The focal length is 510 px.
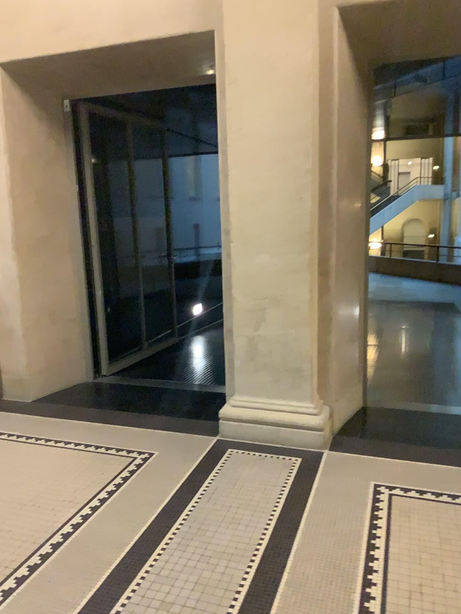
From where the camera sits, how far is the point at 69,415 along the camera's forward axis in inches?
154

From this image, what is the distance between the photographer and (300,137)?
309cm

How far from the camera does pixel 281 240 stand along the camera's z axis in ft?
10.6

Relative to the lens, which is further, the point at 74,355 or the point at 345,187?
the point at 74,355

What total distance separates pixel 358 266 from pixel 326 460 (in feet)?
4.34

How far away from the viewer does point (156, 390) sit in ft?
14.4

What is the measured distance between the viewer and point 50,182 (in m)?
4.30

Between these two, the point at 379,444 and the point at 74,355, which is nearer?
the point at 379,444

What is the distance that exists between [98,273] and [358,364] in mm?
2440

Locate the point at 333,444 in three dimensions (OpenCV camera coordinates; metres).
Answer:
(0.67, 0.93, 3.30)

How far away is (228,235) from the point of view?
11.0 ft

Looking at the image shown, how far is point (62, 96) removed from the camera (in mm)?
4266

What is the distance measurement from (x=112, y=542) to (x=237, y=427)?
1.25 metres

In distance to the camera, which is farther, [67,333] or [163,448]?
[67,333]

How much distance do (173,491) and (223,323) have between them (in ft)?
3.87

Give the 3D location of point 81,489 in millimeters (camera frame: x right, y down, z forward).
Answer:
(-826, 1057, 2854)

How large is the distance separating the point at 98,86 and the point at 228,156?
159 cm

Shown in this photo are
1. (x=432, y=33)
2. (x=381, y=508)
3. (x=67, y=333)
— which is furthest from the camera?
(x=67, y=333)

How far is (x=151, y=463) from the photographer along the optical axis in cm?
314

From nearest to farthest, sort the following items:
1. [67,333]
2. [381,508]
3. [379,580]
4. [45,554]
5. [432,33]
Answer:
1. [379,580]
2. [45,554]
3. [381,508]
4. [432,33]
5. [67,333]

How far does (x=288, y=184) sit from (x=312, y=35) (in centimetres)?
86

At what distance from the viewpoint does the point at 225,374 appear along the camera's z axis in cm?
355

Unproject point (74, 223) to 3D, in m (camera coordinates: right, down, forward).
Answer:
(-1.38, -0.69, 4.56)
